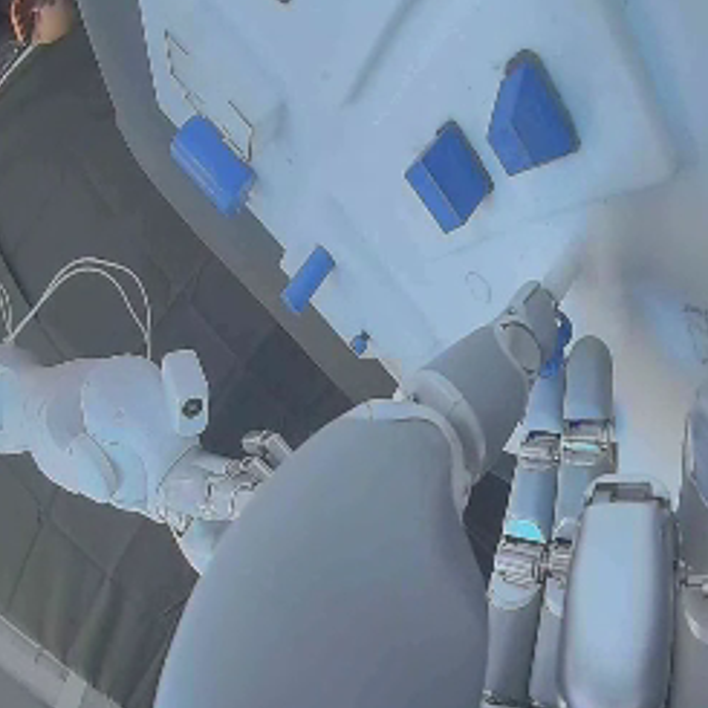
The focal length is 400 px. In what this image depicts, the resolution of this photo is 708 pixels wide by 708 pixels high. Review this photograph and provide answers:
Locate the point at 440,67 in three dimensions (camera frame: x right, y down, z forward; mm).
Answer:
(22, -71, 111)

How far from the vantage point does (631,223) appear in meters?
0.098

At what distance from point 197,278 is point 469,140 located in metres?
1.215

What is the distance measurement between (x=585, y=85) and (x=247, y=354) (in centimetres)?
122.5

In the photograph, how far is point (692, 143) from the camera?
70 mm

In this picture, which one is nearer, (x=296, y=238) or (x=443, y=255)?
(x=443, y=255)

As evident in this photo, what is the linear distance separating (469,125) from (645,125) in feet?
0.179

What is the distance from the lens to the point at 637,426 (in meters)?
0.146

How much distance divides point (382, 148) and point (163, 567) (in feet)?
4.655

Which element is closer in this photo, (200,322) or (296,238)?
(296,238)

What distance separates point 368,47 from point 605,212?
9.0 centimetres

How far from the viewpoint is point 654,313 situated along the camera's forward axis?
0.108 meters

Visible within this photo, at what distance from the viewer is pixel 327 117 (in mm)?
182

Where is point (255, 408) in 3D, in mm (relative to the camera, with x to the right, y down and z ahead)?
(-315, 130, 1263)

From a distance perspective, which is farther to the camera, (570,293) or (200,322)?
(200,322)

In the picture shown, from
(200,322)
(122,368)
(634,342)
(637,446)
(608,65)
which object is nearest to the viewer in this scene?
(608,65)

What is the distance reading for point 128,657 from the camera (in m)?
1.153

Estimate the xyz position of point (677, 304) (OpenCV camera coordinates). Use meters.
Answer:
(0.100, -0.019, 0.098)

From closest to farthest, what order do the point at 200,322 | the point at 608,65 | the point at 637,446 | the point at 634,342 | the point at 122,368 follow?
the point at 608,65, the point at 634,342, the point at 637,446, the point at 122,368, the point at 200,322

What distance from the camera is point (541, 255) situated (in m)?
0.136

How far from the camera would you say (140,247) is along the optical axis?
1.163 m

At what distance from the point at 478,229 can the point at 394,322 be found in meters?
0.127

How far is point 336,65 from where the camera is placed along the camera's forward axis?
14.8 cm
